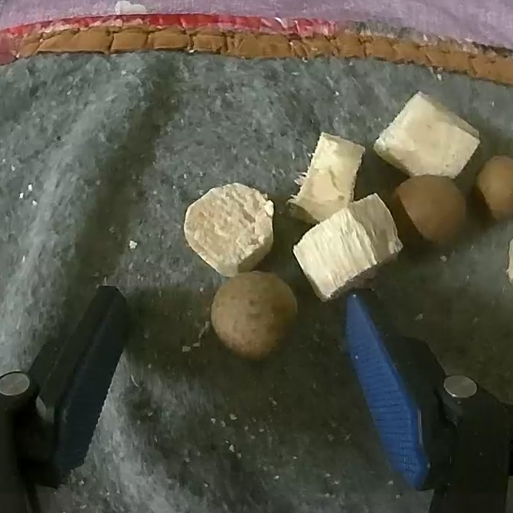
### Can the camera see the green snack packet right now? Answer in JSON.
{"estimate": false}

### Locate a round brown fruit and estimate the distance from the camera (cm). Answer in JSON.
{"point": [253, 314], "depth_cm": 10.4}

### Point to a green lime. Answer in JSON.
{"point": null}

